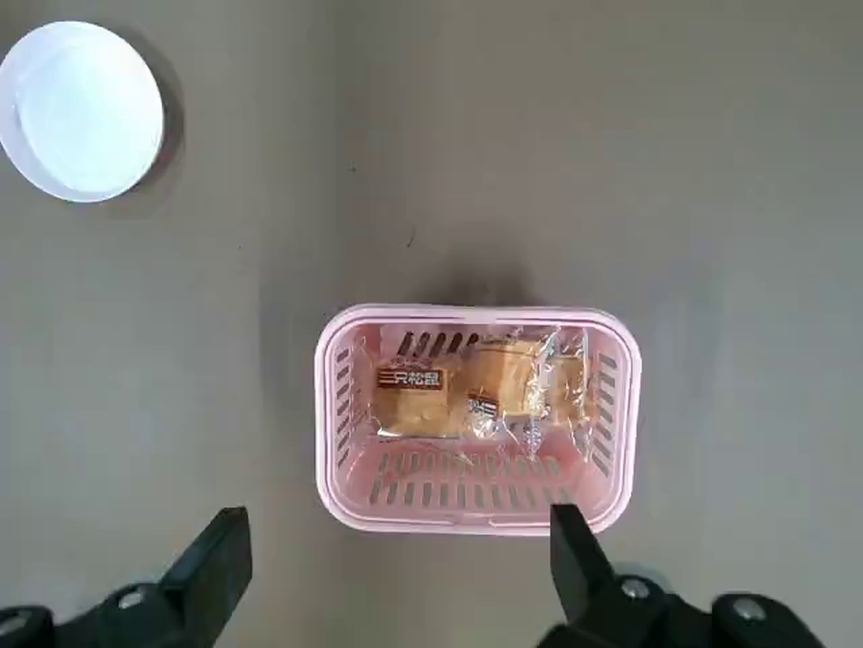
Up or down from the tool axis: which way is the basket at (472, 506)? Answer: Down.
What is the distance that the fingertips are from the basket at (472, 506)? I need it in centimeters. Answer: ~35.6 centimeters.
